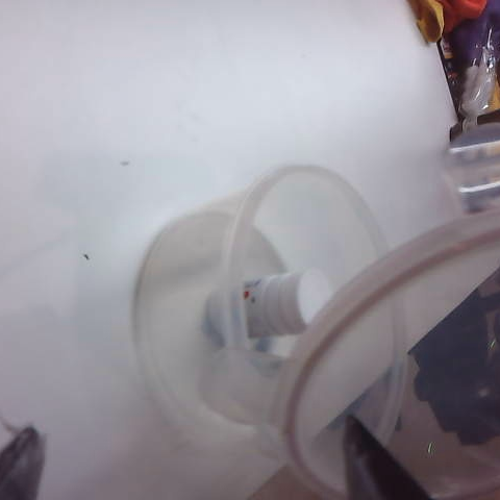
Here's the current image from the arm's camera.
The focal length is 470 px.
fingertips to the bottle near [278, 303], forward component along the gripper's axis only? 13.7 cm
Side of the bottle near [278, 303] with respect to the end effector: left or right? right
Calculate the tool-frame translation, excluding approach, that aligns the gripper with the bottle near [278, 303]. right 3.0 cm / down 6.4 cm
